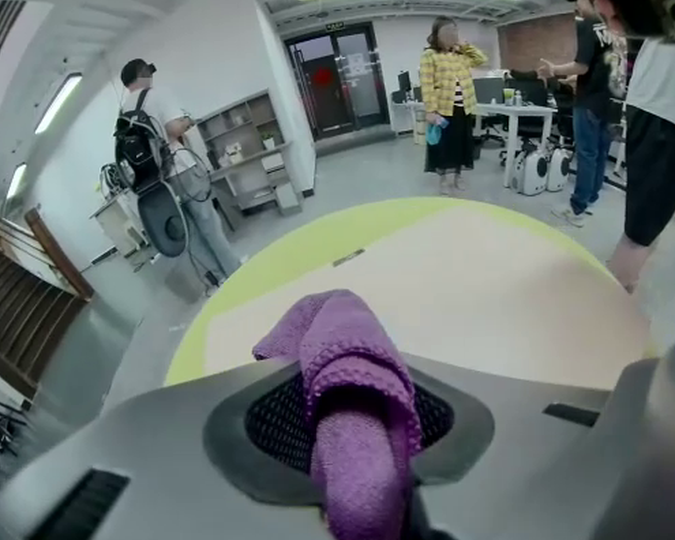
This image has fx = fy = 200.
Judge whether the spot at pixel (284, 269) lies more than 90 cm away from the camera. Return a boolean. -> False
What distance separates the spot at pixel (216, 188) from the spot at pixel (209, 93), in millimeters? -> 1050
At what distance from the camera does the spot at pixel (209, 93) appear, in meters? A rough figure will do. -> 1.50
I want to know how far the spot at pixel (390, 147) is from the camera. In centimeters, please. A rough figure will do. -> 329
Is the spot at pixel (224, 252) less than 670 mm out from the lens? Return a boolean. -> False
